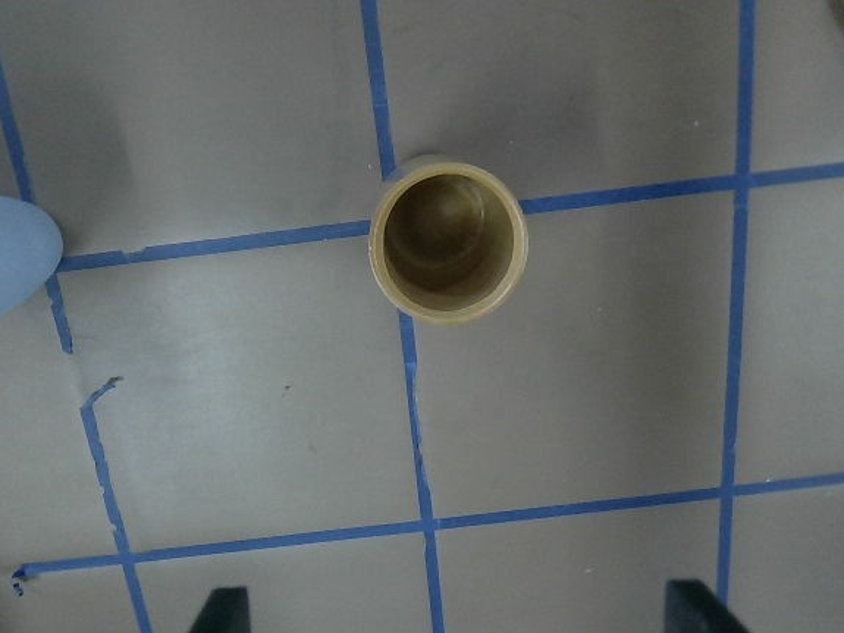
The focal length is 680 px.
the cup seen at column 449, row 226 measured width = 3.2in
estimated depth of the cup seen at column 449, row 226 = 18.2in
